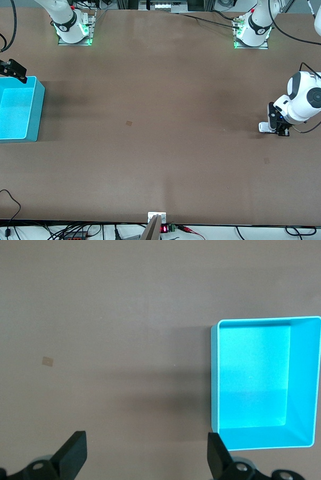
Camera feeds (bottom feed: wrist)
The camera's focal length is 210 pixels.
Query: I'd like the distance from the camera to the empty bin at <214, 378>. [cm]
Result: 52.8 centimeters
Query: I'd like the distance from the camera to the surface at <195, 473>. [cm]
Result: 61.5 centimeters
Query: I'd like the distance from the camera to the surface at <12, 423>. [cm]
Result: 59.5 centimeters
